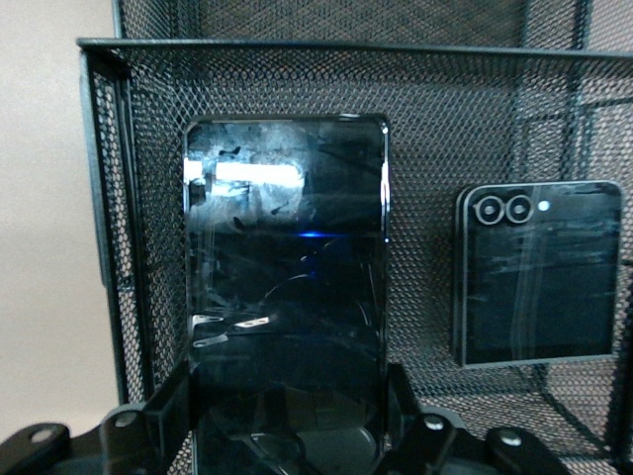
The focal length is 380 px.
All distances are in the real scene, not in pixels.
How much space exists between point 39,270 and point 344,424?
27.2 centimetres

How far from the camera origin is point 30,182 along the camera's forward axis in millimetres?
276

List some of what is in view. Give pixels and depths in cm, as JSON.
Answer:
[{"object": "small square black flip phone", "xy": [539, 272], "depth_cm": 16.5}, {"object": "long slim black slab phone", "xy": [287, 297], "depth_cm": 13.3}]

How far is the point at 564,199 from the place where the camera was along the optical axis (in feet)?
0.525

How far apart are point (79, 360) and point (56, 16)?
253 millimetres

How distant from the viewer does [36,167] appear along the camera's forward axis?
27.5 centimetres

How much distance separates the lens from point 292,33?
0.272 meters

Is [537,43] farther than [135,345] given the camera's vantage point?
Yes

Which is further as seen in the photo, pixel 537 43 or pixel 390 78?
pixel 537 43

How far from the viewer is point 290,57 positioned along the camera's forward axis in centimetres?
13.7

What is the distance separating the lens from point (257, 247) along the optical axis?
0.431 ft

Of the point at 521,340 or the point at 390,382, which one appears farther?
the point at 521,340

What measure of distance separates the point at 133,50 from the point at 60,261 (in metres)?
0.220

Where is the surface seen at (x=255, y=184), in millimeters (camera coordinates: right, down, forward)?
(-21, -18, 129)

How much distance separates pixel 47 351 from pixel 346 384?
27.9cm

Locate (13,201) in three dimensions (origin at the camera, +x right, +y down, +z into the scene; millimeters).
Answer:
(-224, -28, 278)

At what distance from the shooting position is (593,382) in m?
0.216

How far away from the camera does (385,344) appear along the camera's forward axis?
0.443 ft
